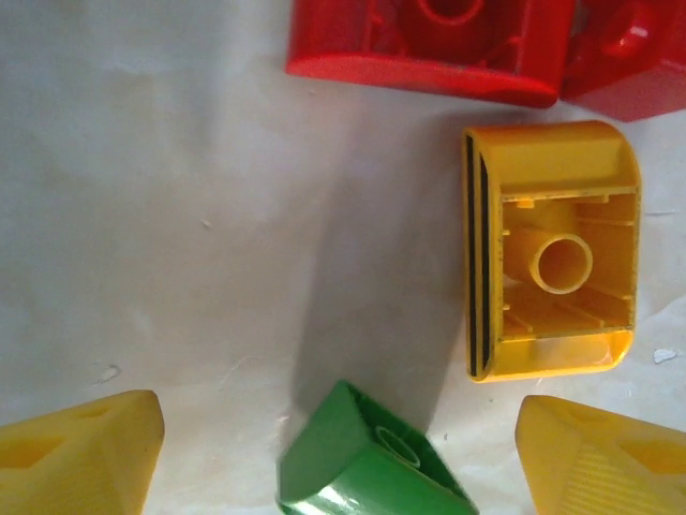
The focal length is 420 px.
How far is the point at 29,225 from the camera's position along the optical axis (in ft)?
0.34

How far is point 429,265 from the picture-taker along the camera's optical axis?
11.1 centimetres

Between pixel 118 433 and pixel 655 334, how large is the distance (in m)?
0.14

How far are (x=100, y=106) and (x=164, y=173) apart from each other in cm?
2.1

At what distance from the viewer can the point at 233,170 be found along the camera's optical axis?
4.13 inches

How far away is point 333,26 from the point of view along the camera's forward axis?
8.2cm

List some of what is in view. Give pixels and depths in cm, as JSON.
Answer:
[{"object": "green brick", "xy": [364, 467], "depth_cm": 8.7}]

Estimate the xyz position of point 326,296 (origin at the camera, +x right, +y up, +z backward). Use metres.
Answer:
(-0.002, -0.009, -0.111)

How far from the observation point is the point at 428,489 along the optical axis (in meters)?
0.09

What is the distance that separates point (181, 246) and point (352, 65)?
0.06 m

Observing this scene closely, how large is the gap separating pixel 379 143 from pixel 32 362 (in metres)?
0.11

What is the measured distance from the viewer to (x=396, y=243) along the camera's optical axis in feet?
0.36

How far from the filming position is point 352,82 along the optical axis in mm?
100

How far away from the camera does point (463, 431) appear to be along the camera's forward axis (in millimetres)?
119

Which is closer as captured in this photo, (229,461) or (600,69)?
(600,69)

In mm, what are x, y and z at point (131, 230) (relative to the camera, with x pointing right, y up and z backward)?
(-52, 8, -106)

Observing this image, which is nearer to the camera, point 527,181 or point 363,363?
point 527,181
